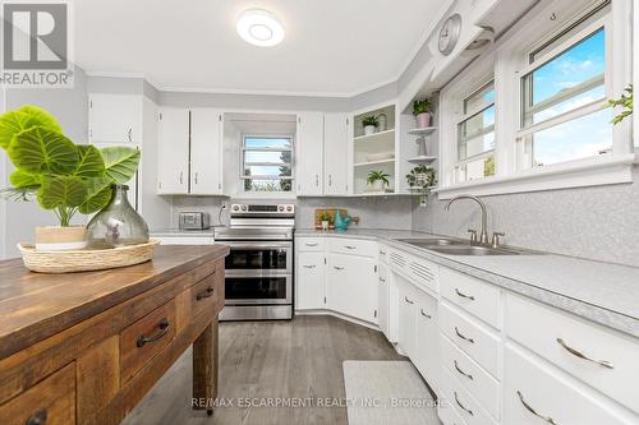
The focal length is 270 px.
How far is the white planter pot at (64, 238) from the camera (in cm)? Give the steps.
Edges: (35, 238), (85, 238)
Physical span ≈ 14.9 cm
Apparent span = 85 − 35 = 50 px
Depth = focal length × physical span ÷ apparent span = 270 × 14.9 ÷ 50 = 80.5 cm
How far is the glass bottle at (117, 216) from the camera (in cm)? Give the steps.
Edges: (117, 184), (117, 247)
Physical span ≈ 21.7 cm
Apparent span = 247 − 184 = 63 px
Depth = focal length × physical span ÷ apparent span = 270 × 21.7 ÷ 63 = 93.0 cm
